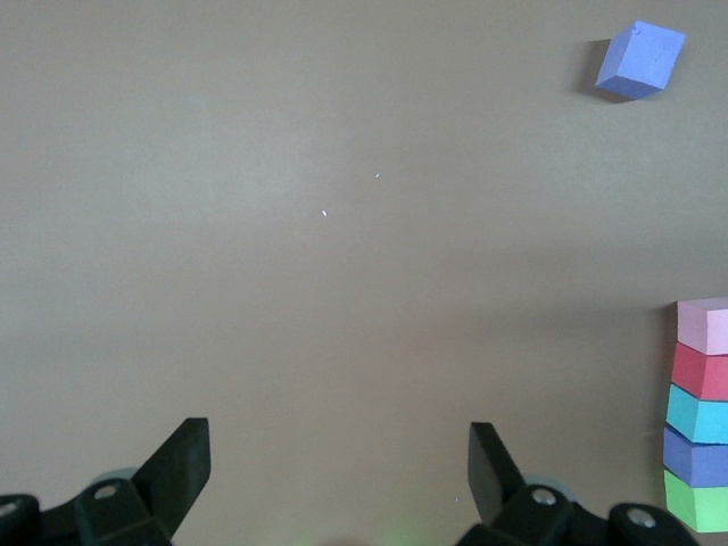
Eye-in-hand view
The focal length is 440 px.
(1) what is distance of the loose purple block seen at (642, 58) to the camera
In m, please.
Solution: 0.508 meters.
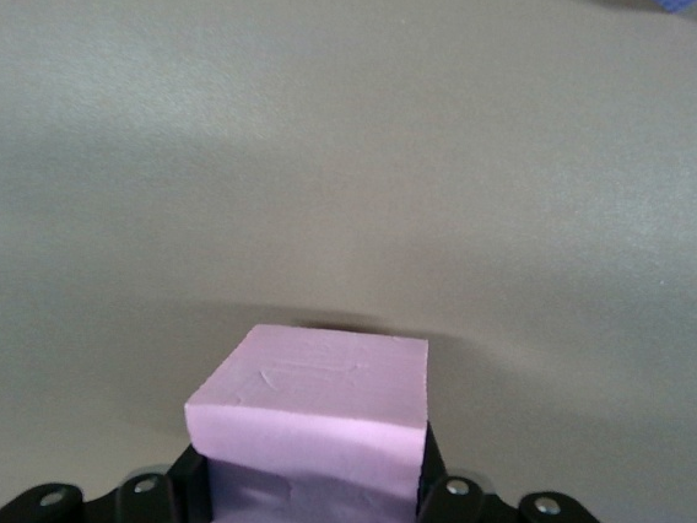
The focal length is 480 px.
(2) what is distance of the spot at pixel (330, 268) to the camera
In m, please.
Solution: 0.200 meters.
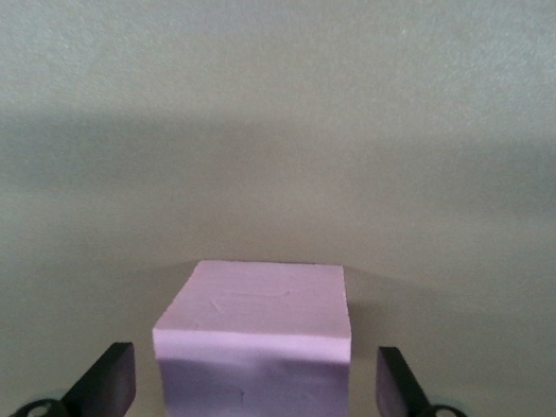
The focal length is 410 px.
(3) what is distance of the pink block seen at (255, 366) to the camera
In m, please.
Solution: 0.127 meters.
